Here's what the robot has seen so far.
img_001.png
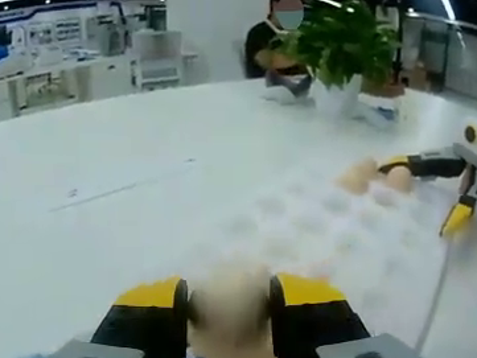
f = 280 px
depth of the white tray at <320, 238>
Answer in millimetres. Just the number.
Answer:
265
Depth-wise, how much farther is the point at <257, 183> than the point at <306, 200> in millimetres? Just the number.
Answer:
89
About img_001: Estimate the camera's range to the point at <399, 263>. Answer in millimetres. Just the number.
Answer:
229
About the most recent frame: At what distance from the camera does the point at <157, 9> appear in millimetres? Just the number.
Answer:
4321
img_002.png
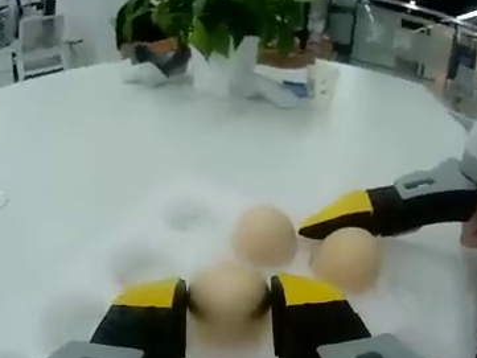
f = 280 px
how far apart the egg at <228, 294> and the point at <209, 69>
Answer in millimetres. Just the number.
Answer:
517
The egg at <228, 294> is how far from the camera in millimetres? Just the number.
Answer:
105
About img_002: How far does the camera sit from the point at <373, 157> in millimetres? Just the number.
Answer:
370
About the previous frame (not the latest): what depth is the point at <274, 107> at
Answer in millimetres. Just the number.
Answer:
815
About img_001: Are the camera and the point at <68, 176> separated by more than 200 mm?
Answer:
Yep
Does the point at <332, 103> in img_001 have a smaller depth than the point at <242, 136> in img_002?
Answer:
Nope
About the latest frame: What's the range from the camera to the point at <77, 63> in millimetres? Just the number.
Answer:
2205
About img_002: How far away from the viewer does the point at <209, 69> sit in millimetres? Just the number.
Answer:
542
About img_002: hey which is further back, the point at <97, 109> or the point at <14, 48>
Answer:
point at <14, 48>
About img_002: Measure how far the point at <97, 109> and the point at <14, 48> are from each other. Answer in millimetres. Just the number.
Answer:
2197
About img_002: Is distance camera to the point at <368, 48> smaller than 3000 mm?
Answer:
Nope
